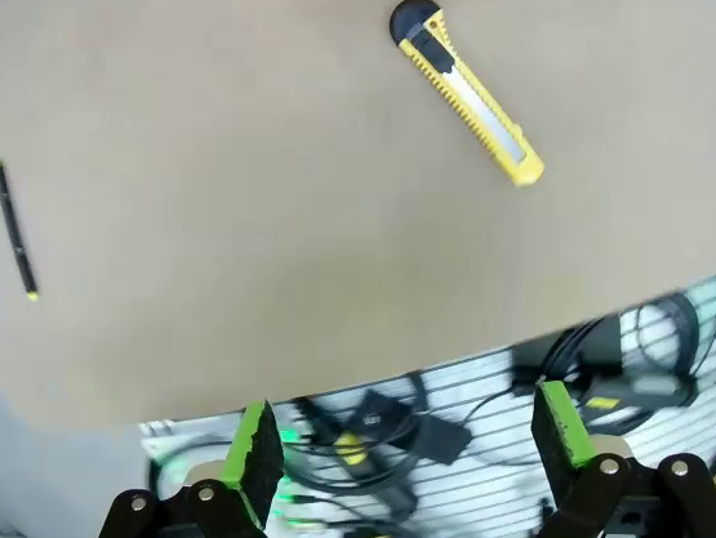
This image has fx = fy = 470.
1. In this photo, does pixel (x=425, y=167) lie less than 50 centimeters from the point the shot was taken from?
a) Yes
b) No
a)
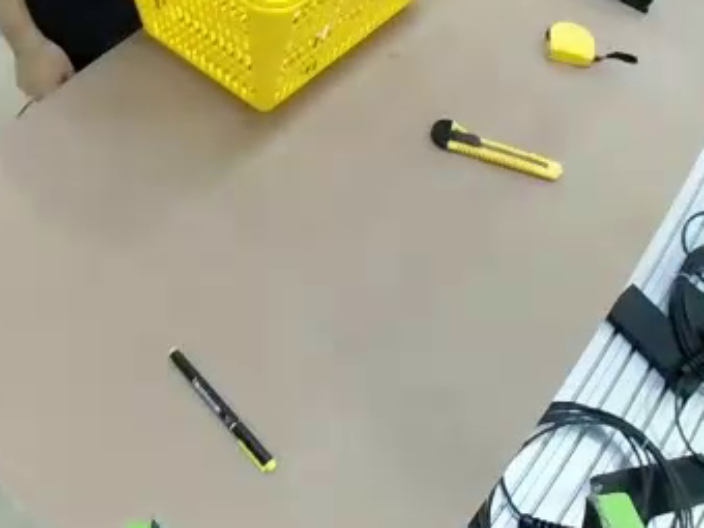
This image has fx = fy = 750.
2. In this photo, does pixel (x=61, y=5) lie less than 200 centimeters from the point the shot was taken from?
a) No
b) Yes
b)
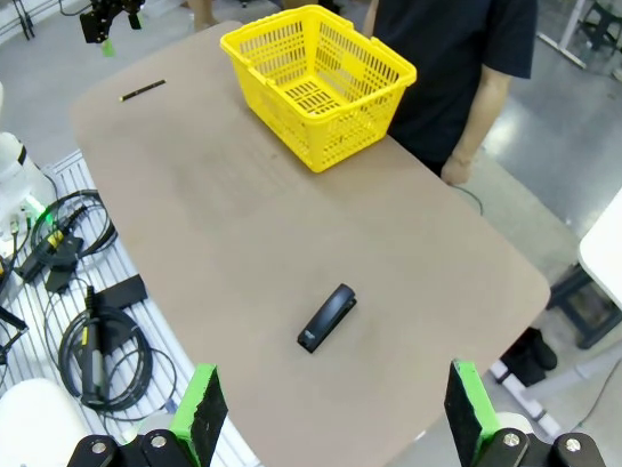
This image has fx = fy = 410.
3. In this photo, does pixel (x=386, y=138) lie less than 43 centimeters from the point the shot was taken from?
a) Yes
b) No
b)
